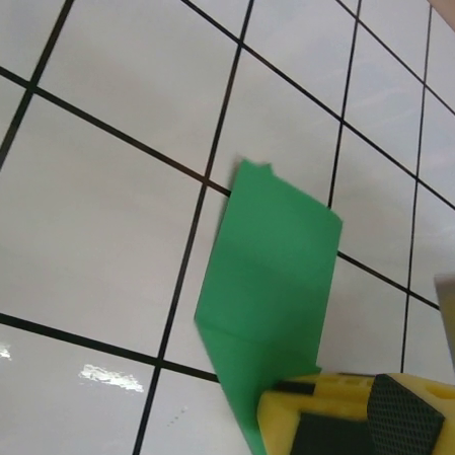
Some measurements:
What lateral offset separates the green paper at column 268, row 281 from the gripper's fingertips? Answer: Should be 55 millimeters to the right.
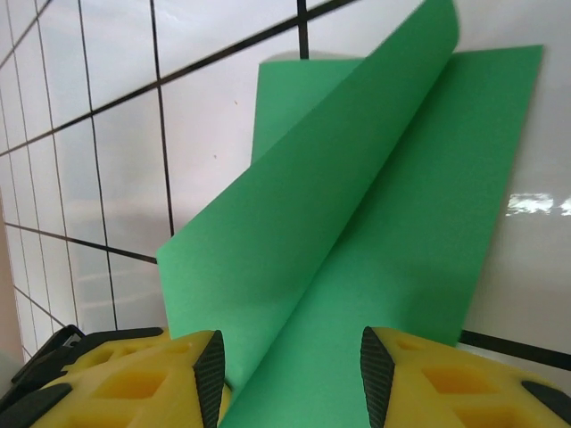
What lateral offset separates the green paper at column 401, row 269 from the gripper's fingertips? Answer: Should be 33 millimeters to the right.
